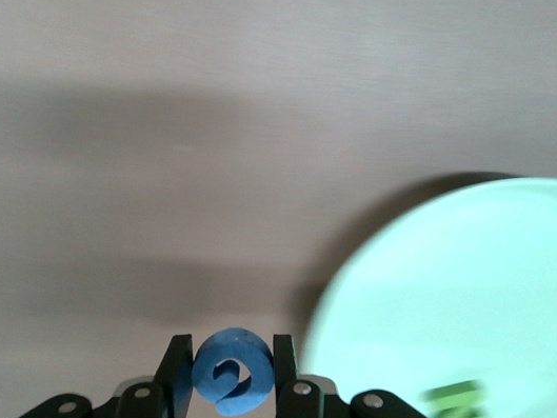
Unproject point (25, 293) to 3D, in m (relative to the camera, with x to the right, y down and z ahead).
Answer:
(-0.134, 0.045, 0.209)

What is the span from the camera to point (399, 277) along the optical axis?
220mm

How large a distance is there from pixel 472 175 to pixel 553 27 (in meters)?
0.075

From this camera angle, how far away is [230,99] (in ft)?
0.627

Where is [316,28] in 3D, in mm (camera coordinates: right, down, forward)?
(17, -82, 186)

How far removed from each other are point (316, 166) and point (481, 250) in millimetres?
99

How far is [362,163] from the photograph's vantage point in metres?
0.205

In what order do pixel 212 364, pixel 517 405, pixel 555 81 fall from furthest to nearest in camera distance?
pixel 517 405
pixel 555 81
pixel 212 364

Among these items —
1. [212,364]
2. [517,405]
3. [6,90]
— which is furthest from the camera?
[517,405]

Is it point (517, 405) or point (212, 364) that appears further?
point (517, 405)

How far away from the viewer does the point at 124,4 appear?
6.90 inches

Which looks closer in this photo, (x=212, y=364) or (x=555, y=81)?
(x=212, y=364)

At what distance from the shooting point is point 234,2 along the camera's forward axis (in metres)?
0.179

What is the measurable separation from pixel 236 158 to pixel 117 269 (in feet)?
0.281

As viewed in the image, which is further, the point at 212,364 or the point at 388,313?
the point at 388,313

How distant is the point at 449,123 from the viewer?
0.666ft

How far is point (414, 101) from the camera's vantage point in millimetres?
199

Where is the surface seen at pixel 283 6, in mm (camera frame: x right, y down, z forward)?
(2, -91, 182)

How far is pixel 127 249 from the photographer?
207 mm

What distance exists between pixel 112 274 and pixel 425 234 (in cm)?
16.5

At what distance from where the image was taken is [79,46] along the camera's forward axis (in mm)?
178

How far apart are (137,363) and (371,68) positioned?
7.86 inches

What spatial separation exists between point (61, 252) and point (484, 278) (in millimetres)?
225
